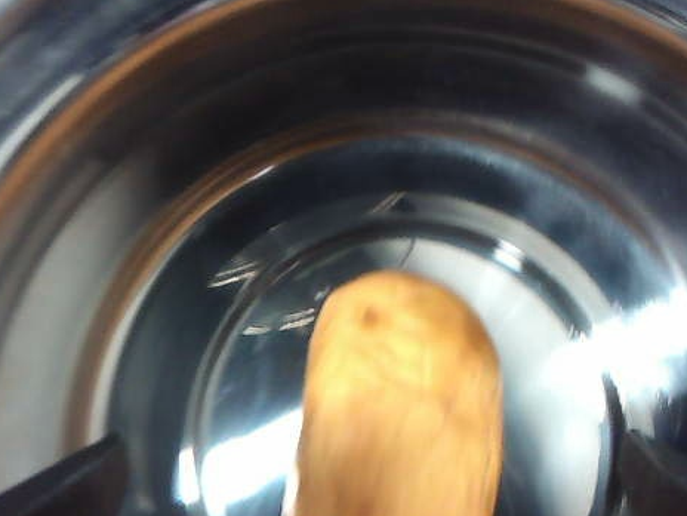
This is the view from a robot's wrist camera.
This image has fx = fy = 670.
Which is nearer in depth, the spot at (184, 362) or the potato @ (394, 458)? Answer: potato @ (394, 458)
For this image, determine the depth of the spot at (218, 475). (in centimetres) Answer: 19.7
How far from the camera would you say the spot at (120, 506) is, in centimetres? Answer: 10.7
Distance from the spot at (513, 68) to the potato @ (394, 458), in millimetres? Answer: 96
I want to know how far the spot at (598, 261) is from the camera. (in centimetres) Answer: 18.4
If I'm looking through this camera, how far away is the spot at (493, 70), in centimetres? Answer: 16.4
